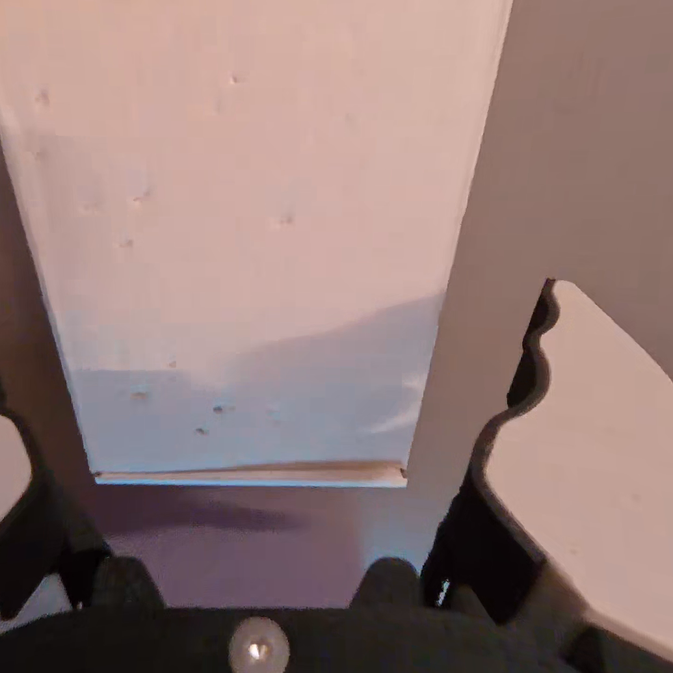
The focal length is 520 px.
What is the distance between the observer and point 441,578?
30.2cm

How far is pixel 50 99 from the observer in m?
0.096

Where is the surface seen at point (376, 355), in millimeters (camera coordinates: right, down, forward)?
(10, 4, 150)

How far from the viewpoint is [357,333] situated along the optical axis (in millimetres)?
144

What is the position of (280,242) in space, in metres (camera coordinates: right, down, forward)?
(-0.014, -0.023, 0.124)

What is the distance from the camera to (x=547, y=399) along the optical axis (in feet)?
0.300

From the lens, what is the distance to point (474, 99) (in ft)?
0.361

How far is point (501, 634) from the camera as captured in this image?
5.8 centimetres

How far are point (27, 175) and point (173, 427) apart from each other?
3.31 inches

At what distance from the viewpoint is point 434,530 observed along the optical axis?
0.987 ft

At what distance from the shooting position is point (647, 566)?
0.231ft

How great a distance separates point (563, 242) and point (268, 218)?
0.123 metres

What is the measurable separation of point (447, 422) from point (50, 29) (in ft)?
0.702

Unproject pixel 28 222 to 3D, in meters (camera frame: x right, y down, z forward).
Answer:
(-0.072, -0.027, 0.111)

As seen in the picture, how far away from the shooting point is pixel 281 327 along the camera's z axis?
0.459ft
